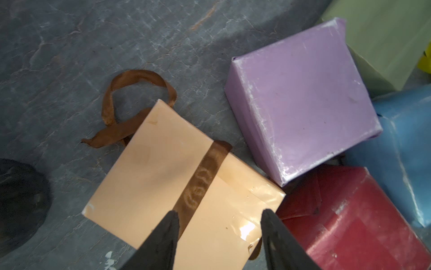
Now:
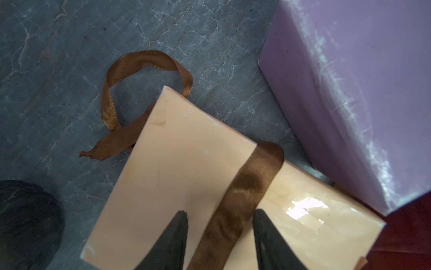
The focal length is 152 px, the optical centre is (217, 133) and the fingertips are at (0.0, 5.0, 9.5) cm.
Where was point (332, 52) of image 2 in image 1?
[256, 93]
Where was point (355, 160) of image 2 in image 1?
[267, 154]
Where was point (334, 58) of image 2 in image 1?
[256, 96]
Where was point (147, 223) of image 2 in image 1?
[137, 190]
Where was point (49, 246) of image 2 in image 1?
[34, 220]
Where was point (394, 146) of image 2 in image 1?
[286, 147]
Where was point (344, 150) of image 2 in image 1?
[263, 148]
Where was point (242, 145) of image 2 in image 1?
[205, 141]
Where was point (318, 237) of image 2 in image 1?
[246, 201]
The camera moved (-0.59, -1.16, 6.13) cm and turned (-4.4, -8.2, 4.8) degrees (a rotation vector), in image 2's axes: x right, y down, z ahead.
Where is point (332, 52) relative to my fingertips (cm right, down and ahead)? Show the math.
Same point in image 1: (256, 93)
Lens distortion: small
With the camera's turn undone = (256, 93) rotated by (4.4, 8.2, -4.8) degrees = (277, 74)
Shift in x = 277 - 332 = -55 px
Pixels from centre = 277 - 217 = 60 px
Depth = (focal length * move right - pixels from centre * move ahead) / shift = (152 * (-0.59) - 60 * 6.13) / (-55) = (-89.68 - 367.8) / (-55) = -457.48 / (-55) = 8.3 cm
Right of the camera ≈ 6.3 cm
Down from the camera ≈ -4.1 cm
Offset = (right, down, depth) - fingertips = (6.3, -4.1, 8.3) - (0.0, 5.0, 9.5) = (6.3, -9.1, -1.2) cm
Would the fingertips close on that exact spot? no
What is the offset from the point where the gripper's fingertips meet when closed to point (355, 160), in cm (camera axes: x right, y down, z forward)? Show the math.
Same point in image 1: (267, 154)
Lens distortion: small
With the camera's turn undone = (267, 154) rotated by (4.4, 8.2, -4.8) degrees = (293, 138)
Shift in x = 293 - 355 = -62 px
Pixels from centre = 293 - 217 = 76 px
Depth = (focal length * move right - pixels from centre * move ahead) / shift = (152 * (-0.59) - 76 * 6.13) / (-62) = (-89.68 - 465.88) / (-62) = -555.56 / (-62) = 9.0 cm
Right of the camera = (x - centre x) * depth / focal length = (355 - 217) * 9.0 / 152 = 8.2 cm
Down from the camera = (y - centre y) * depth / focal length = (160 - 133) * 9.0 / 152 = 1.6 cm
Offset = (right, down, depth) - fingertips = (8.2, 1.6, 9.0) - (0.0, 5.0, 9.5) = (8.2, -3.4, -0.5) cm
Would the fingertips close on that exact spot? no
